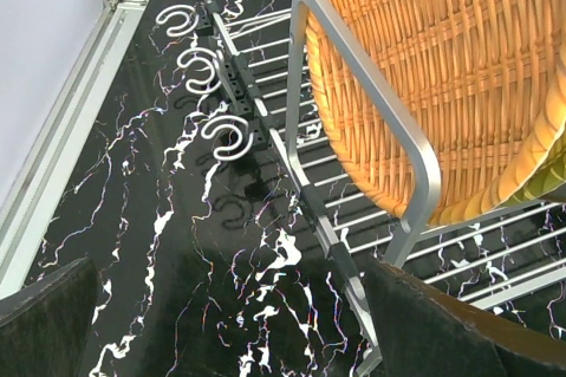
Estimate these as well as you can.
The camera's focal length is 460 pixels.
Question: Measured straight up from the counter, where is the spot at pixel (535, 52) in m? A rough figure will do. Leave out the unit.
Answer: 0.29

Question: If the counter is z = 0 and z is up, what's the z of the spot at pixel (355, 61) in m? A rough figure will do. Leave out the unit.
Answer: 0.24

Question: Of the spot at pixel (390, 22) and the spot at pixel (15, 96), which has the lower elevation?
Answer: spot at pixel (15, 96)

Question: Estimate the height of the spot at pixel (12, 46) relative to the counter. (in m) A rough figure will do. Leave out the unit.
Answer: 0.06

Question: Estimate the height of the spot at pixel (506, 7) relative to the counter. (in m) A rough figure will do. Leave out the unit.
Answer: 0.29

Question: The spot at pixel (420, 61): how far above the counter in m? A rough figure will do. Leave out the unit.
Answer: 0.25

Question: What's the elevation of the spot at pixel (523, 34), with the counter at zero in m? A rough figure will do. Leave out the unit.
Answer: 0.29

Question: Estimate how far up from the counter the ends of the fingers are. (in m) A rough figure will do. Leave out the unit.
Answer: 0.26

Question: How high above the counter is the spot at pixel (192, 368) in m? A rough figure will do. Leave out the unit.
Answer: 0.00

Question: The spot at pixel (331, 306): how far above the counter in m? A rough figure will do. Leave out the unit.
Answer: 0.00

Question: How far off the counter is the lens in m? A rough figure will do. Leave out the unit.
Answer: 0.40

